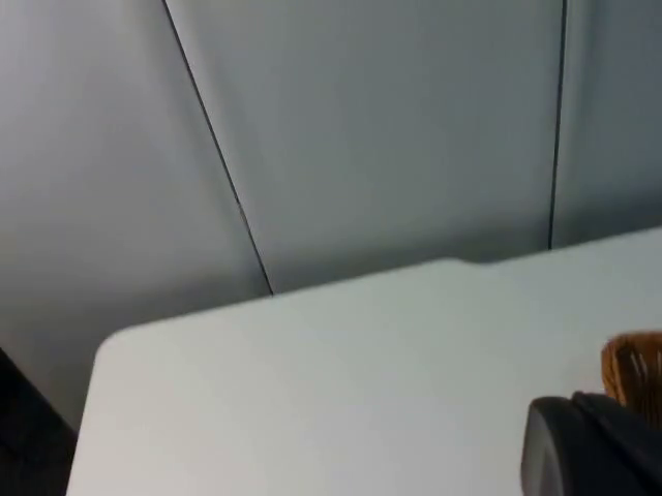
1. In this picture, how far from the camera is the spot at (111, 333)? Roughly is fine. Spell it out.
Ninety-six centimetres.
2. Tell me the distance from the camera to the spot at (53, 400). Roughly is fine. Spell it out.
One hundred five centimetres.
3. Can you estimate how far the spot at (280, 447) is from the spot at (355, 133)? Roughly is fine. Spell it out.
Thirty-seven centimetres.
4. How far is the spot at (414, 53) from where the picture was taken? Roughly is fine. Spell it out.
Seventy-one centimetres.
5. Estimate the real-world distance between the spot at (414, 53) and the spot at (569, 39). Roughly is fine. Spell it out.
Seventeen centimetres.
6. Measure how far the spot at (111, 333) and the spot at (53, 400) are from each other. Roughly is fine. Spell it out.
Twenty centimetres.
